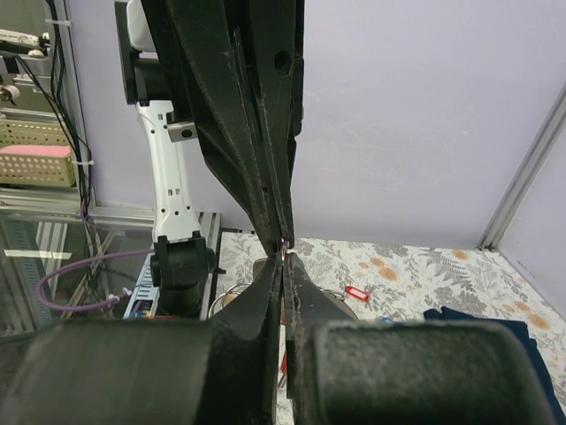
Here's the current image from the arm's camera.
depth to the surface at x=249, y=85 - 14.4 cm
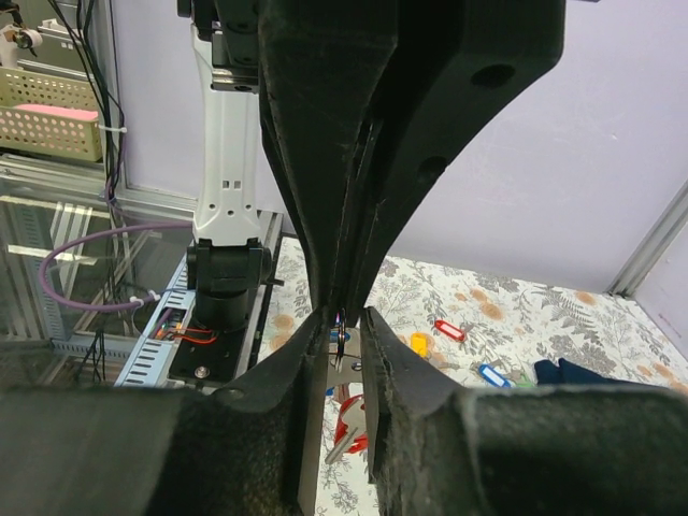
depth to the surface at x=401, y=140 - 9.5 cm
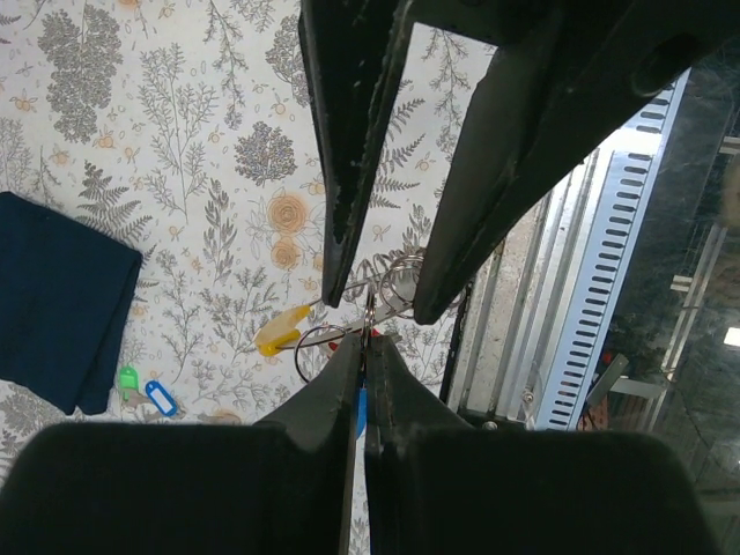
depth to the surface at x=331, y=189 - 9.3 cm
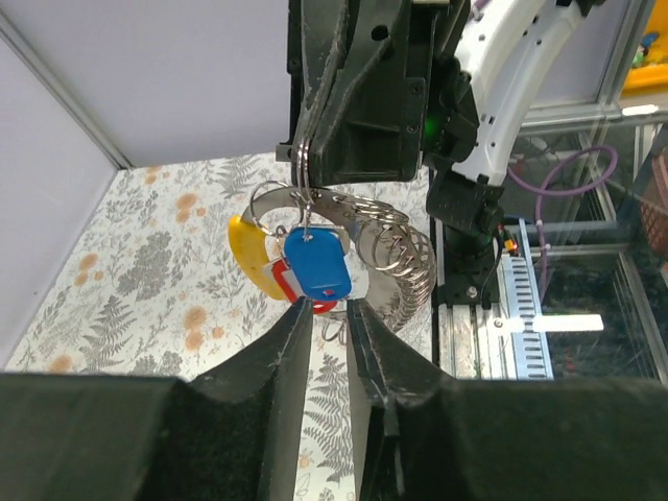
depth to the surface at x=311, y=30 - 17.7 cm
